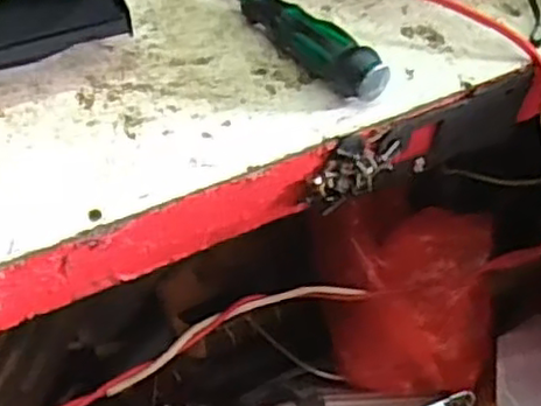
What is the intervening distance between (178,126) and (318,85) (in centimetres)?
7.6

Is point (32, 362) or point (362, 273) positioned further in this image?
point (32, 362)

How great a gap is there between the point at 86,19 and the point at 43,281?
13.7 cm

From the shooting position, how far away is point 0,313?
0.358 meters

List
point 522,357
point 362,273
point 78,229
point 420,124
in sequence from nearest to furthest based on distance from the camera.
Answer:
point 78,229 → point 420,124 → point 362,273 → point 522,357

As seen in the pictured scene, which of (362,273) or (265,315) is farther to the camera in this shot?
(265,315)

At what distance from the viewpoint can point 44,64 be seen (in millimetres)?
418

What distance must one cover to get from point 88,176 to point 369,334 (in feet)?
1.042

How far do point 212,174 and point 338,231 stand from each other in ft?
0.842

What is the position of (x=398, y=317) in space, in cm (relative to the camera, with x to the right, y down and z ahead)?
(9.8, 8.8, 61.3)

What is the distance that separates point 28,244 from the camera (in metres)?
0.345

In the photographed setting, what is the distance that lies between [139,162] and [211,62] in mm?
81

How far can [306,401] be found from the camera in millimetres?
630

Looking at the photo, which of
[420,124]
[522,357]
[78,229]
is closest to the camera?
[78,229]

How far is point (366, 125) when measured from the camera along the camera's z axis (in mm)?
394

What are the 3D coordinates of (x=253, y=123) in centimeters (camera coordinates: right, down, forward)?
(-0.9, -4.0, 39.4)

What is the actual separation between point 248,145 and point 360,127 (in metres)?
0.056

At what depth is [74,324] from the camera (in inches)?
28.35

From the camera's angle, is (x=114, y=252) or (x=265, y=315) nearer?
(x=114, y=252)

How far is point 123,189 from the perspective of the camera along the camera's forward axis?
1.199 feet

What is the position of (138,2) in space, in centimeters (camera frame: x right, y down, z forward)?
(-7.7, -11.6, 45.4)

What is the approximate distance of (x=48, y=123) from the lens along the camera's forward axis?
39.3 cm

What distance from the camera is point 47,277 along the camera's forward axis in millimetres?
357
